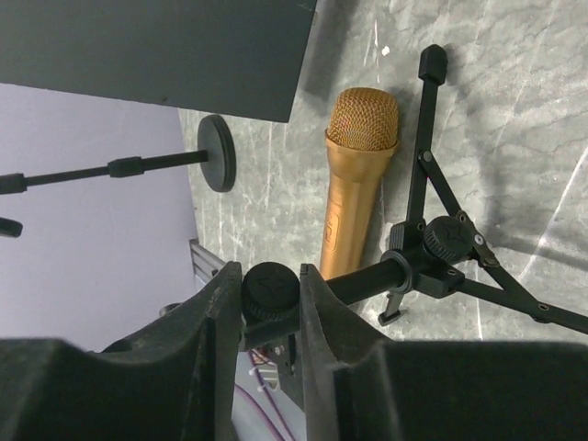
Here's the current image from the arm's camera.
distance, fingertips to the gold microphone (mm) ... 131
